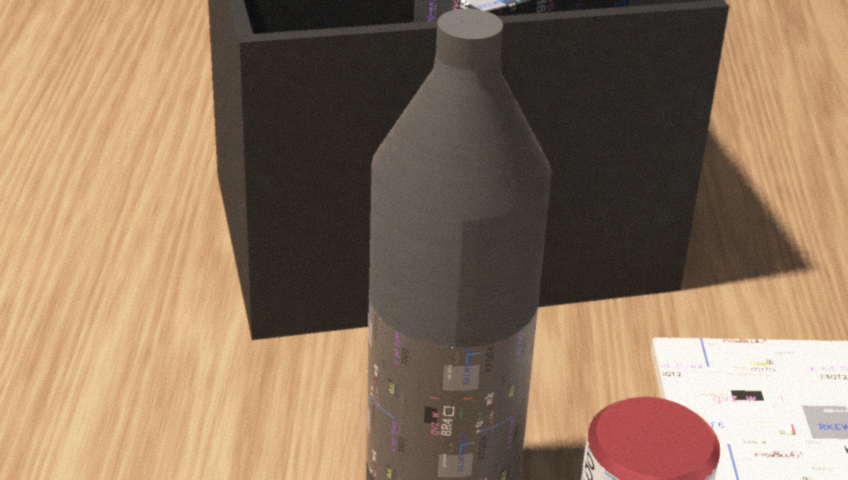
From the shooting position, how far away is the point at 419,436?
77.4cm

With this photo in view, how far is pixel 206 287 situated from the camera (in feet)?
3.349

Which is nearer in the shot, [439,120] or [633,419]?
[439,120]

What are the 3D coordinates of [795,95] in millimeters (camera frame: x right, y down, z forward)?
(317, -123, 1267)

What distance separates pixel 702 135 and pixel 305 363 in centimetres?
29.6

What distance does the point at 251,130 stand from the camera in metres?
0.884

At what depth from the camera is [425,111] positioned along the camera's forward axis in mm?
692

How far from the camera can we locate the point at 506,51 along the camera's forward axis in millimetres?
892

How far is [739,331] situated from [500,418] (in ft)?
0.943

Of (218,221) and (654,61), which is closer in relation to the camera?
(654,61)

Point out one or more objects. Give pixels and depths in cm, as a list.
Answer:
- bottle [455, 269]: 70.8 cm

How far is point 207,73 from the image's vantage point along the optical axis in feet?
4.140

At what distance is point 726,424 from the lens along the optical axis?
35.79 inches

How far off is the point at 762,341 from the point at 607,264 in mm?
114

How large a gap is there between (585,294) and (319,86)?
257 millimetres

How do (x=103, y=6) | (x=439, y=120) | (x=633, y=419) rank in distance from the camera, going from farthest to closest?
(x=103, y=6), (x=633, y=419), (x=439, y=120)

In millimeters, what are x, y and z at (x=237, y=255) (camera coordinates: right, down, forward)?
(-128, 11, 1021)

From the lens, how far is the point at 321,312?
3.201 ft
